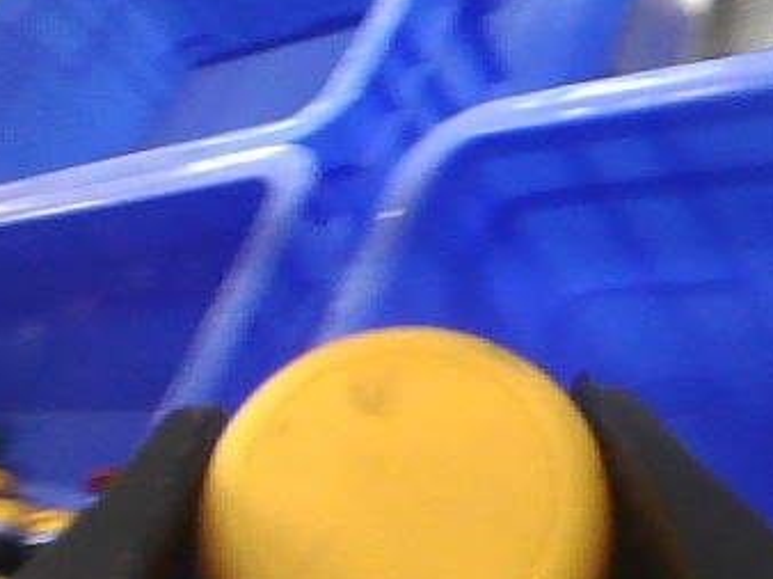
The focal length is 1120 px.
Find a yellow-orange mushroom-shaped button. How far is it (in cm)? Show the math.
Pixel: (408, 520)
Edge pixels: (200, 533), (609, 533)
Apparent size = 609 - 200 = 409 px
Real size ≈ 3.4 cm
Distance = focal length × real size / apparent size = 1120 × 3.4 / 409 = 9.3 cm
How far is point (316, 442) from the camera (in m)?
0.098
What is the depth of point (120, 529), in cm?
8.7
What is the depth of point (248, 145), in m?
0.423
